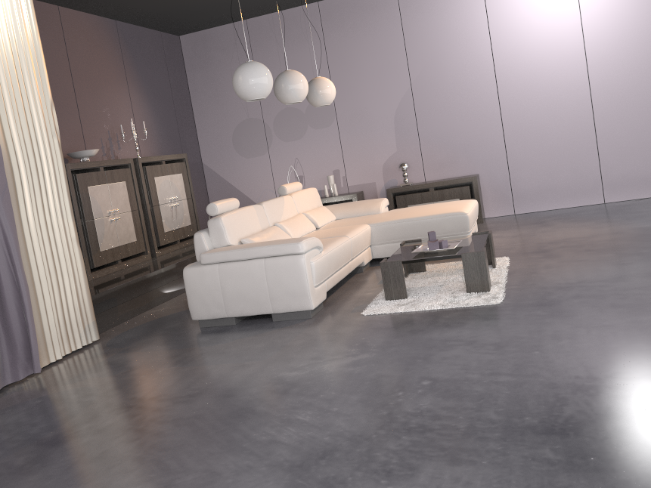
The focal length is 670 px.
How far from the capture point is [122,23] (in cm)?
768

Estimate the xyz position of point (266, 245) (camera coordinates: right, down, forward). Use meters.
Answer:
(-0.40, 0.01, 4.52)

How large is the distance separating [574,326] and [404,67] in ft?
17.7

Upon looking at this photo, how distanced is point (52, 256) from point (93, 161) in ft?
8.63

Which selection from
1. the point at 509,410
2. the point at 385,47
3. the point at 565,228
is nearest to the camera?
the point at 509,410

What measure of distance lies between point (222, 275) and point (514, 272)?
211cm

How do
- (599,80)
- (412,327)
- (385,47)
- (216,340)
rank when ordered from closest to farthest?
(412,327) < (216,340) < (599,80) < (385,47)

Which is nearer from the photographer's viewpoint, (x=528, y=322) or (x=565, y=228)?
(x=528, y=322)

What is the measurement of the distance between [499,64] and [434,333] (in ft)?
16.7

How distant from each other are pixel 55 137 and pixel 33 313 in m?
1.26

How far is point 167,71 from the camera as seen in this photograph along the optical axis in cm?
856

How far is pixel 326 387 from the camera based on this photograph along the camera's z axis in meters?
3.12

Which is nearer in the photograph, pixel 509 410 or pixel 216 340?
pixel 509 410

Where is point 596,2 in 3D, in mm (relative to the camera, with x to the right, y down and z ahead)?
(3029, -2697, 7452)

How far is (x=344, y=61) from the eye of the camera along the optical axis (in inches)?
329

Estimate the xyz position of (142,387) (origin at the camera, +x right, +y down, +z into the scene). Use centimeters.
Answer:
(-98, 77, 359)

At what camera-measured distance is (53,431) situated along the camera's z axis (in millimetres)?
3123

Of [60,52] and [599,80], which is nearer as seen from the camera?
[60,52]

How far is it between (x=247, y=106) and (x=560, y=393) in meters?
6.93

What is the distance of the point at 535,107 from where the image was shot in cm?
782

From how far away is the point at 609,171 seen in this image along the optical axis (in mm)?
7718

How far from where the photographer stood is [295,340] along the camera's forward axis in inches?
159

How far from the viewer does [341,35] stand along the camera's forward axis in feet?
27.3
